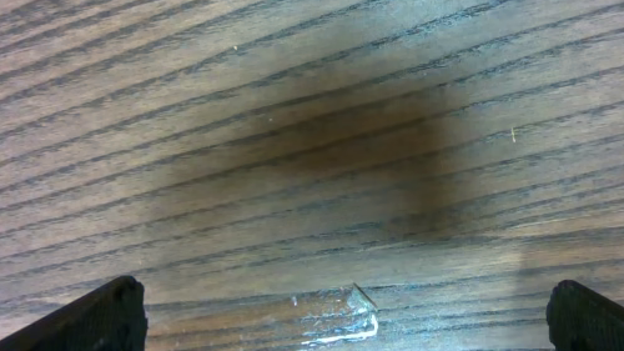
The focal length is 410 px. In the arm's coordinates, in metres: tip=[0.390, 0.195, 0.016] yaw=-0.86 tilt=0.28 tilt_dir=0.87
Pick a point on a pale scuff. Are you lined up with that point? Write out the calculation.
Pale scuff: at (336, 319)
Where the gripper would land: (359, 259)
Offset right in the picture ~ -0.007 m
Offset up in the picture ~ -0.019 m
Picture right, in the arm's axes = (cos(yaw), sin(yaw)) = (cos(-0.86), sin(-0.86)) = (0.652, -0.758)
Picture up, in the arm's axes = (-sin(yaw), cos(yaw)) = (0.758, 0.652)
Move = offset right * picture right + offset up * picture up = -0.007 * (0.652, -0.758) + (-0.019) * (0.758, 0.652) = (-0.019, -0.007) m
New position = tip + move = (0.390, 0.195) + (-0.019, -0.007) = (0.371, 0.188) m
Length of the move = sqrt((-0.019)**2 + (-0.007)**2) = 0.02025 m
Lined up (within 0.02 m)? 0.02025 >= 0.02, so no
